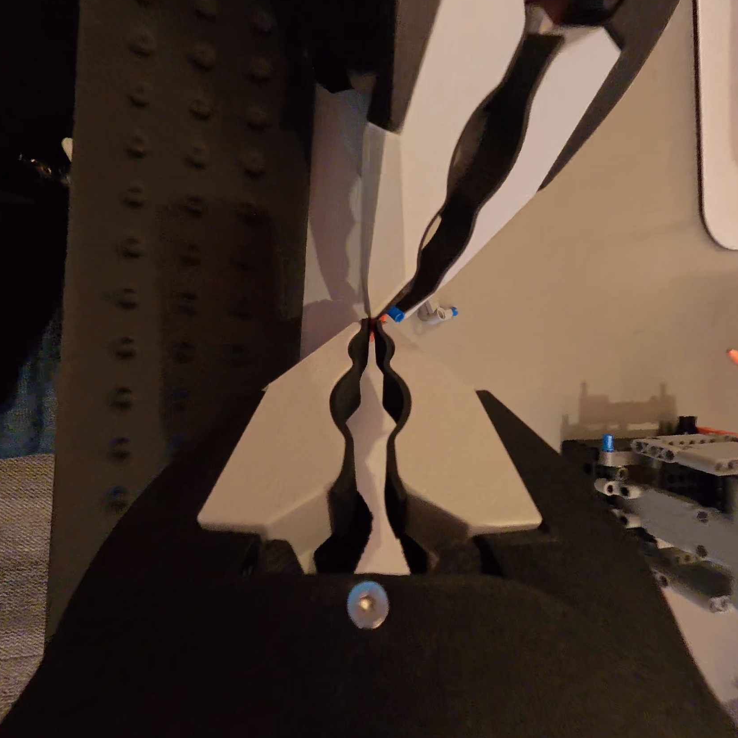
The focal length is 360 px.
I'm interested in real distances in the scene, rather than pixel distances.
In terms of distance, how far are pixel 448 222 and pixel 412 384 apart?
2.58 inches

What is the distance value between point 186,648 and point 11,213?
20.4 cm

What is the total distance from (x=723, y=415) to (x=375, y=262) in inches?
12.01

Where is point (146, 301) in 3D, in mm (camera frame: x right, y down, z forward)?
(-96, -30, 154)

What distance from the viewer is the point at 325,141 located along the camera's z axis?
0.19 metres

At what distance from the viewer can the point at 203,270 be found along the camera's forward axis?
0.16 meters

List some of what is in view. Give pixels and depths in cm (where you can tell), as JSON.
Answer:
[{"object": "white tray", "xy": [731, 138], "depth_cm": 24.8}, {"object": "dark studded plate", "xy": [185, 207], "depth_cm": 15.5}, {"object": "blue pin", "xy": [394, 313]}]

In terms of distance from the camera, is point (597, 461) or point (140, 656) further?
point (597, 461)

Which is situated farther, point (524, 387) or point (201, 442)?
point (524, 387)

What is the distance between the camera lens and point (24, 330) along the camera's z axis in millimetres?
201

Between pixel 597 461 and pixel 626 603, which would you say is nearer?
pixel 626 603

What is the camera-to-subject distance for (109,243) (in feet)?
0.49

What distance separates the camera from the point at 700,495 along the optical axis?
0.683 ft

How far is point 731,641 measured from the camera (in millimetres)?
276

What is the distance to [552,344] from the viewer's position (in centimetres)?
22.7

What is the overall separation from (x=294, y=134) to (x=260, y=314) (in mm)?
87

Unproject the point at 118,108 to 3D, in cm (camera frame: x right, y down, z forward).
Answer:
(-10.5, -11.0, 14.7)

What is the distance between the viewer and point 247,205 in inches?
6.35
